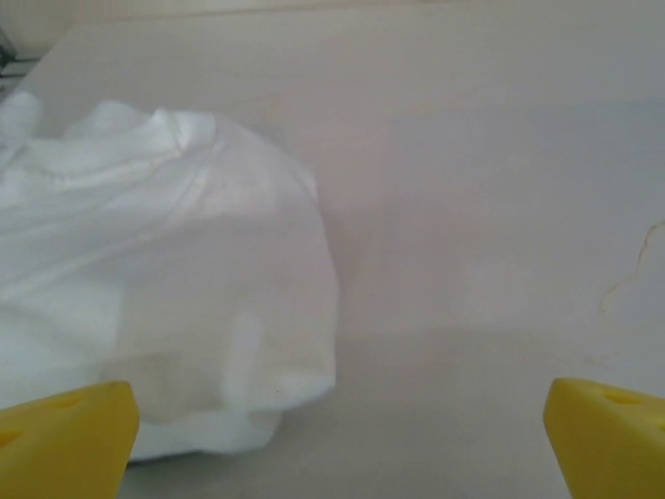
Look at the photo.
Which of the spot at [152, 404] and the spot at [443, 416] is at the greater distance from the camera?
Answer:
spot at [443, 416]
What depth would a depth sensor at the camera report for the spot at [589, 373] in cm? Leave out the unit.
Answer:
14.8
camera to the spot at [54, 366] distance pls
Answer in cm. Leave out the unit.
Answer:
11.3
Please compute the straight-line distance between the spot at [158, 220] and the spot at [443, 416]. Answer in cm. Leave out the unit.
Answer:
12.1
